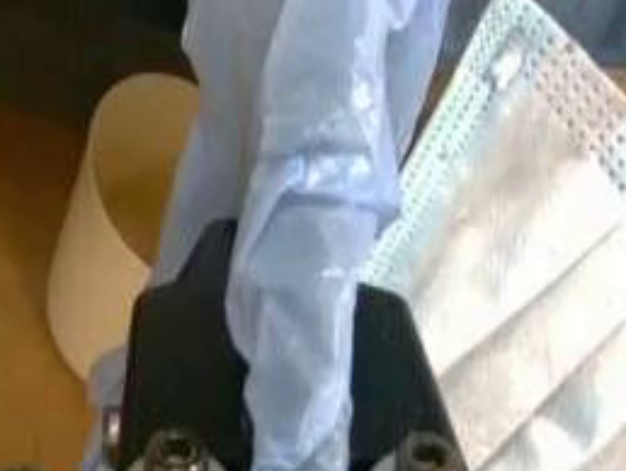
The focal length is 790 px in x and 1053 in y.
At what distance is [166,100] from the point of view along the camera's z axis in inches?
34.78

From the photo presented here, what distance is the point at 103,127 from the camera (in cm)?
82.6

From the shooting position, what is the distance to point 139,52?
3.424 feet

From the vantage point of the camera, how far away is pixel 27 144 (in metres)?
1.04

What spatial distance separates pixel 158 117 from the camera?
90.1cm

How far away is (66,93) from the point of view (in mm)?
1056

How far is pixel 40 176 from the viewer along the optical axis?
102.6 cm

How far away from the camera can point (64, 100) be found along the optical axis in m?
1.06
